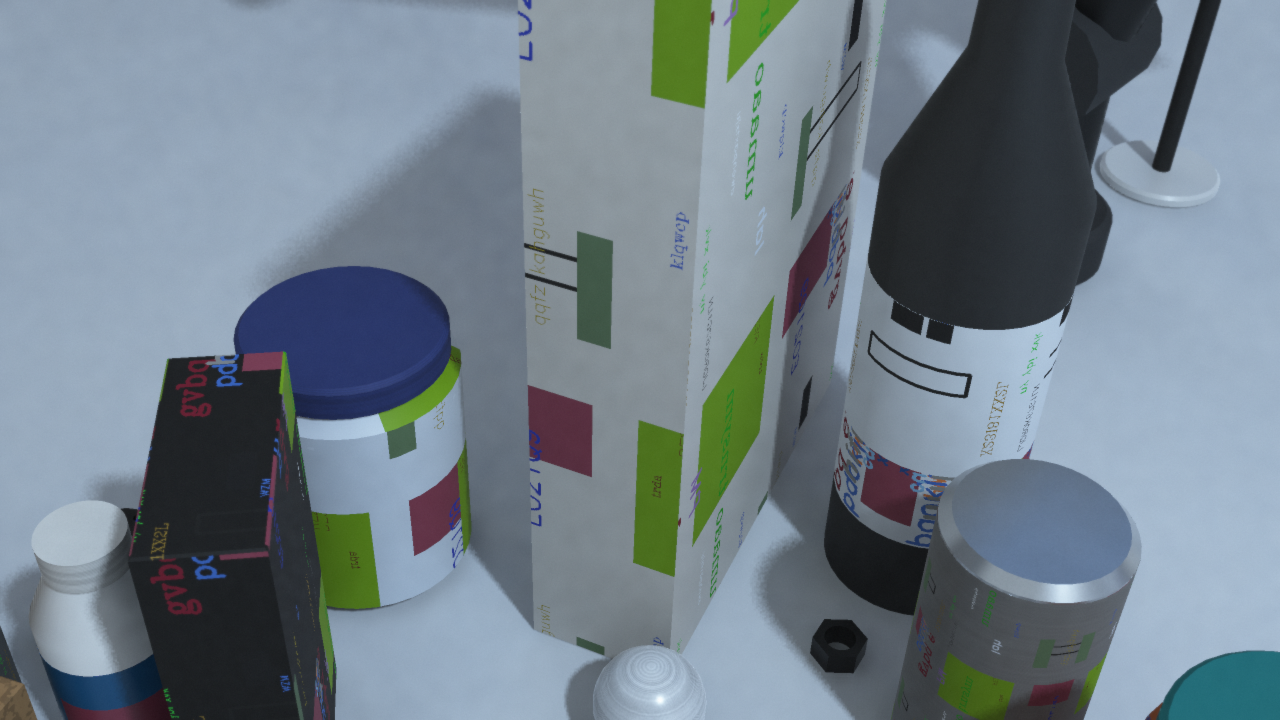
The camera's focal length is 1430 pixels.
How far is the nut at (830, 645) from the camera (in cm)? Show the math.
Actual size ≈ 2.2 cm
Edge pixels: (811, 644), (865, 648)
Size in pixels = sqrt((865 - 811)^2 + (648 - 644)^2) = 54 px
Distance from the camera = focal length * actual size / size in pixels = 1430 * 2.2 / 54 = 58.3 cm
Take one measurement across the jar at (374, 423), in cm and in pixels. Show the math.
Actual size ≈ 13.7 cm
Edge pixels: (319, 269), (432, 586)
Size in pixels = sqrt((432 - 319)^2 + (586 - 269)^2) = 337 px
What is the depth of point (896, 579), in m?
0.584
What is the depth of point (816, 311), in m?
0.630
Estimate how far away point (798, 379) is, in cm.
63.5
